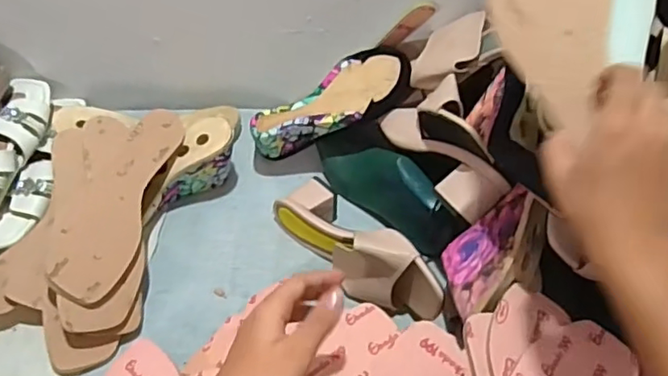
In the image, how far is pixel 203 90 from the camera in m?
0.844

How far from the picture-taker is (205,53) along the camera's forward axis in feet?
2.644

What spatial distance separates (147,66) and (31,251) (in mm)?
296

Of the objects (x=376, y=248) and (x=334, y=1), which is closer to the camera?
(x=376, y=248)

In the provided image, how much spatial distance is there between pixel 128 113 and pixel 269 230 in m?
0.303

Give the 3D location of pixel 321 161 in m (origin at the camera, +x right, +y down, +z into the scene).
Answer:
(-0.017, -0.036, 0.786)

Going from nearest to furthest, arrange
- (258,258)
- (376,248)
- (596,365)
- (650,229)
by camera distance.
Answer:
1. (650,229)
2. (596,365)
3. (376,248)
4. (258,258)

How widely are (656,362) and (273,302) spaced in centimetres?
23.4

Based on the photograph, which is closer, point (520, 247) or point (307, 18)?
point (520, 247)

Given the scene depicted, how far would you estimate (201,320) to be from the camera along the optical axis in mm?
669

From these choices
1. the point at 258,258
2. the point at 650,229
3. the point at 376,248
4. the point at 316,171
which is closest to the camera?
the point at 650,229

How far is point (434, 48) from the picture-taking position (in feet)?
2.391

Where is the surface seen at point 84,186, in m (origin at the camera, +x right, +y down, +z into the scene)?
(-0.275, -0.002, 0.649)

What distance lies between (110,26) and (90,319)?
0.382m

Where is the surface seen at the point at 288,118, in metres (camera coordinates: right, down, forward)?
(-0.056, -0.086, 0.728)

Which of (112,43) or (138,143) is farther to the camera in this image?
(112,43)

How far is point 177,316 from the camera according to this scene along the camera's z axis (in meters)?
0.673

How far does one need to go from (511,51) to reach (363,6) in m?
0.343

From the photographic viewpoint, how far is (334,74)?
0.724m

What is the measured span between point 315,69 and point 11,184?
41.5 cm

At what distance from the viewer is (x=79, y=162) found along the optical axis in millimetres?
661

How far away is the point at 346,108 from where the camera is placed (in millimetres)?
720

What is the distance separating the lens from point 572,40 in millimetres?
420
